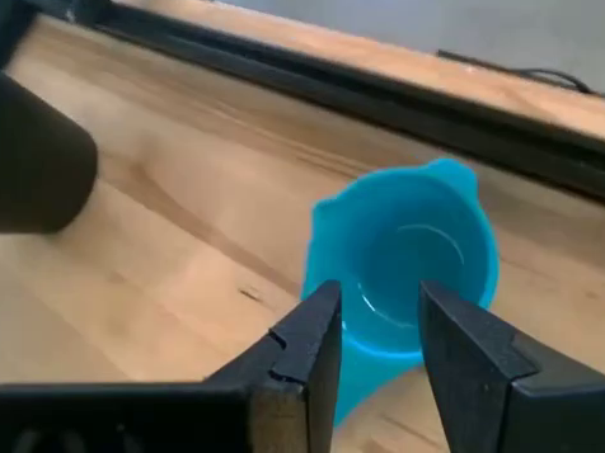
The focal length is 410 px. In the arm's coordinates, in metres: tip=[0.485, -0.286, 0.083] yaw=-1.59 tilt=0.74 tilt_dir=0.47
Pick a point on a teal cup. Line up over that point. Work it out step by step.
Teal cup: at (403, 272)
Spot straight below the gripper: (439, 315)
Gap right in the picture: about -0.011 m
Gap up in the picture: about 0.017 m
Picture right, in the arm's axes = (cos(yaw), sin(yaw)) = (cos(-1.59), sin(-1.59)) = (-0.019, -1.000)
Picture up, in the arm's axes = (-sin(yaw), cos(yaw)) = (1.000, -0.019)
Move = gap right * picture right + gap up * picture up = -0.011 * (-0.019, -1.000) + 0.017 * (1.000, -0.019) = (0.017, 0.011) m
Target = tip + move = (0.485, -0.286) + (0.017, 0.011) = (0.502, -0.275) m
Length of the move = sqrt(0.017^2 + 0.011^2) = 0.02025 m
Lined up to begin with (within 0.02 m)? 0.02025 >= 0.02, so no
